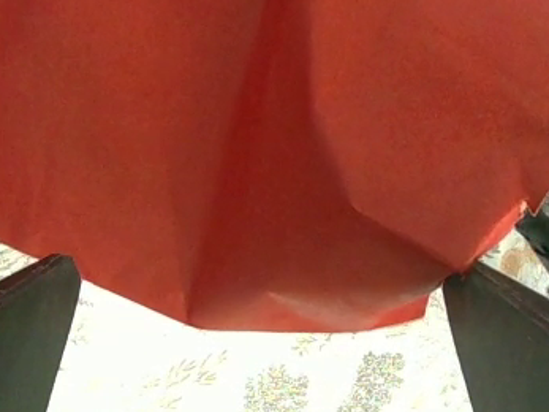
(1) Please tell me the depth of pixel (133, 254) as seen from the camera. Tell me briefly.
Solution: Pixel (133, 254) has a depth from the camera of 182 mm.
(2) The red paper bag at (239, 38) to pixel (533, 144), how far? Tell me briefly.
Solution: The red paper bag at (239, 38) and pixel (533, 144) are 80 mm apart.
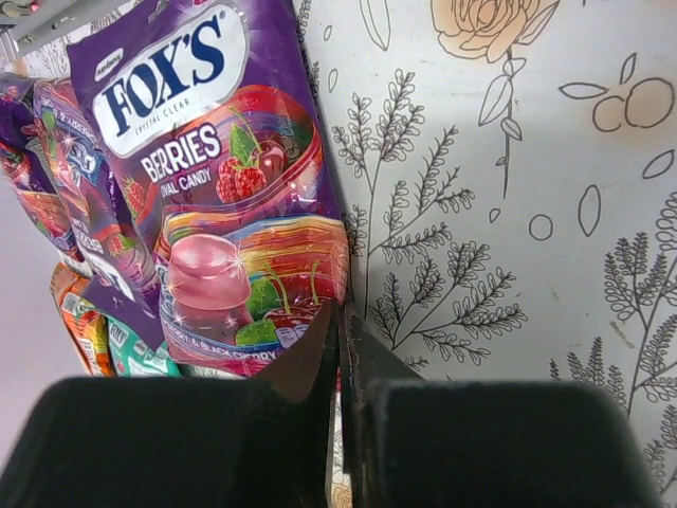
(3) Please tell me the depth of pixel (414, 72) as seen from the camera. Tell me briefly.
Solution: Pixel (414, 72) has a depth from the camera of 107 mm.
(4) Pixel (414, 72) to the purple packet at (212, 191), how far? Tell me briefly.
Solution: Pixel (414, 72) and the purple packet at (212, 191) are 86 mm apart.
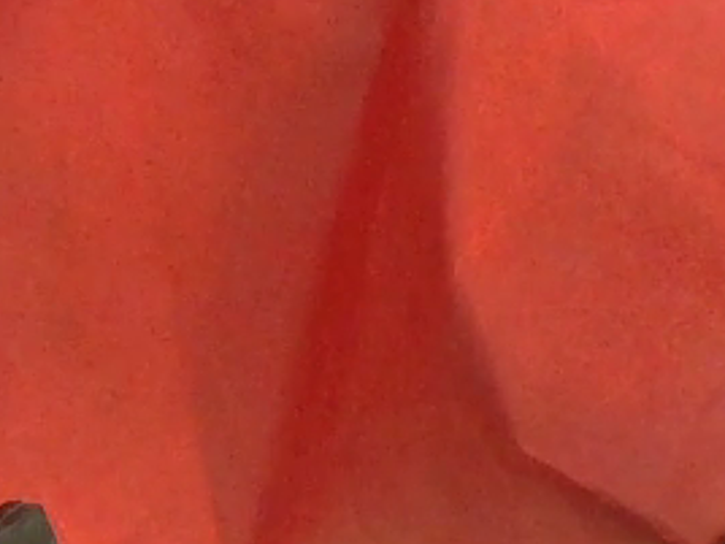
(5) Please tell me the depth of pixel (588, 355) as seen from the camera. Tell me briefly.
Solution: Pixel (588, 355) has a depth from the camera of 145 mm.
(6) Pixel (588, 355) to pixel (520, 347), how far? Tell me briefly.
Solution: Pixel (588, 355) and pixel (520, 347) are 9 mm apart.
